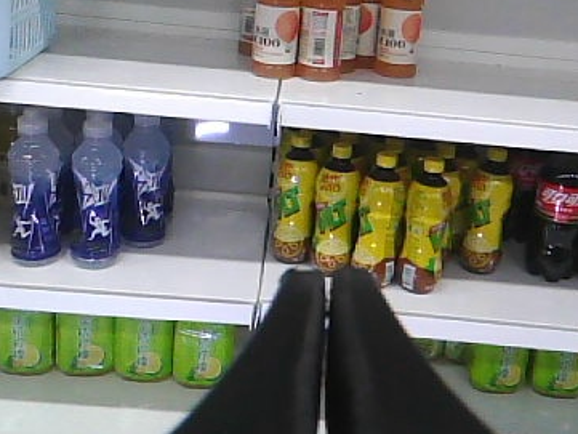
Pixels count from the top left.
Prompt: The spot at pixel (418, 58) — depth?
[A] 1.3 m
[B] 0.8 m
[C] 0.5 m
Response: [A] 1.3 m

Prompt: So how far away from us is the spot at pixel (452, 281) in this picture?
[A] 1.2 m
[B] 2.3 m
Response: [A] 1.2 m

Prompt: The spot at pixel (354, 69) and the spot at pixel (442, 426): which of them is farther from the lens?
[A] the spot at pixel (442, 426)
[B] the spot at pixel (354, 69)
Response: [B] the spot at pixel (354, 69)

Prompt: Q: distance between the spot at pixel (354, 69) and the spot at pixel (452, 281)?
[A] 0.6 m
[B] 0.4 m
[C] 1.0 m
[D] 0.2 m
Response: [B] 0.4 m

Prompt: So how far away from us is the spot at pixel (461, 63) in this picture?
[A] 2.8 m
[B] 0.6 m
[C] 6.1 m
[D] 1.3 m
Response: [D] 1.3 m

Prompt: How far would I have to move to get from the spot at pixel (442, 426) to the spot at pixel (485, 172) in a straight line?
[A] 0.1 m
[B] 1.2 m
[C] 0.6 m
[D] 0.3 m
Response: [B] 1.2 m

